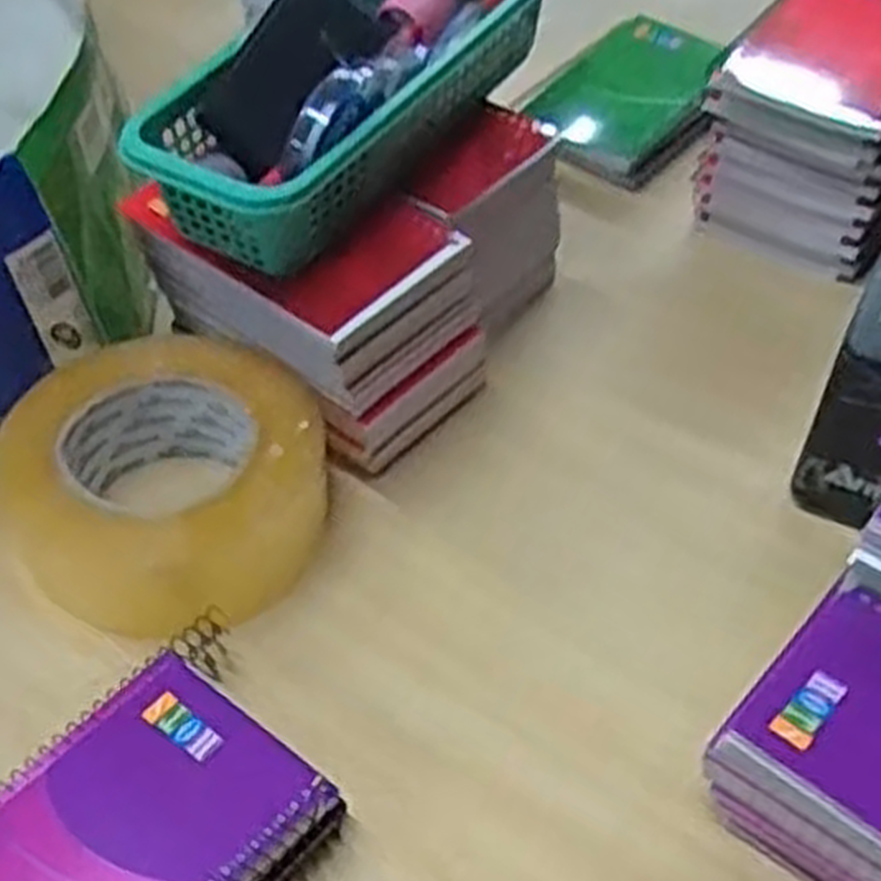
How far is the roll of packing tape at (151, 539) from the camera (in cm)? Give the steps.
Opposite edges: (0, 487), (328, 487)
Real size ≈ 14.2 cm
Size in the image = 328 − 0 = 328 px
Focal length ≈ 1190 px
Distance from the camera = focal length × real size ÷ size in the image = 1190 × 14.2 ÷ 328 = 51.5 cm
